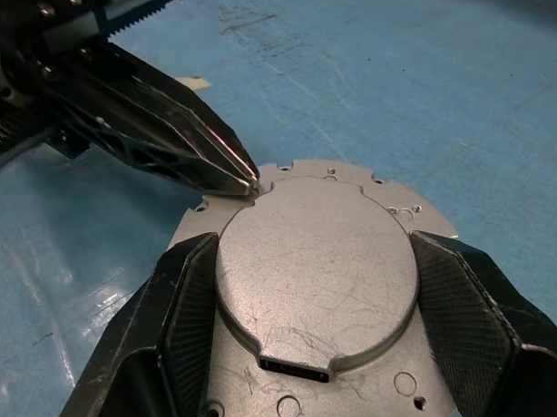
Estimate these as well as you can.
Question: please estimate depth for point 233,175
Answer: Looks like 4.3 inches.

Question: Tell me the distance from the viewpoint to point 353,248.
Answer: 3.8 inches, roughly.

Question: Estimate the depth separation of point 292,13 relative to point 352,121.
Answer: About 3.9 inches.

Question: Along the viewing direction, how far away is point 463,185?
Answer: It's roughly 7.1 inches from the lens.

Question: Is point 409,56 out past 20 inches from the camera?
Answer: No.

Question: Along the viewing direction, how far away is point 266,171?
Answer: 4.9 inches, roughly.

